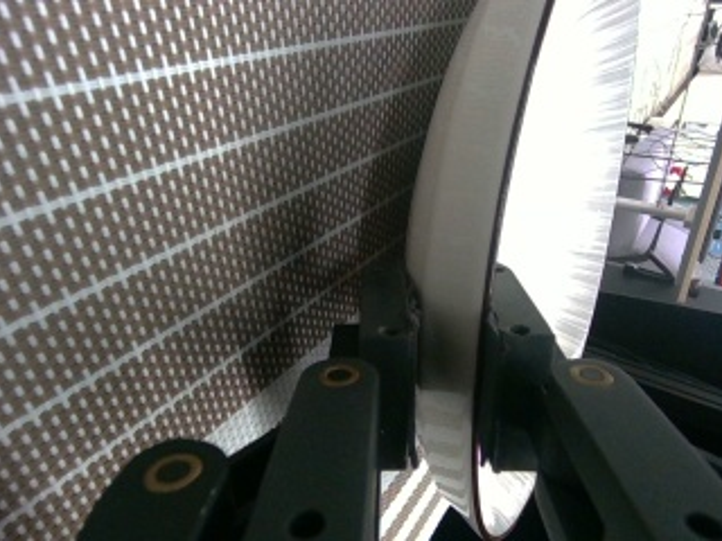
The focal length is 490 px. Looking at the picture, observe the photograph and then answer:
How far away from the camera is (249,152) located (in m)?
0.085

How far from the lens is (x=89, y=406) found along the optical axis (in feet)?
0.243

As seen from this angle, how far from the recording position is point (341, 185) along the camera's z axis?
0.353ft

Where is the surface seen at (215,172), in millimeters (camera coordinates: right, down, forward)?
(-23, -16, 80)

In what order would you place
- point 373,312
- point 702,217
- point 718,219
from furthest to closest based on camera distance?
point 718,219, point 702,217, point 373,312

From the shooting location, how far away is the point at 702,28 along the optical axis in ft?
8.243

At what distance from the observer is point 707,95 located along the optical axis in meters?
2.654

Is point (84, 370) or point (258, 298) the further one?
point (258, 298)

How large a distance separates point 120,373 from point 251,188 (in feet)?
0.119

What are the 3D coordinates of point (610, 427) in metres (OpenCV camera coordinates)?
(0.031, 0.019, 0.059)

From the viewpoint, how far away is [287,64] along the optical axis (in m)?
0.086

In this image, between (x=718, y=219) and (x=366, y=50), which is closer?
(x=366, y=50)

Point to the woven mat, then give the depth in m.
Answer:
(138,204), 0.072 m

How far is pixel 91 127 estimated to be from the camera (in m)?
0.064

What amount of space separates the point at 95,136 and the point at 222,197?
0.022 meters

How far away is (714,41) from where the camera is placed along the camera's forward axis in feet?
8.456

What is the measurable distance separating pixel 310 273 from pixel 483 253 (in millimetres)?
39

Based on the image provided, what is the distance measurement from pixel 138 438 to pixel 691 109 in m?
3.392
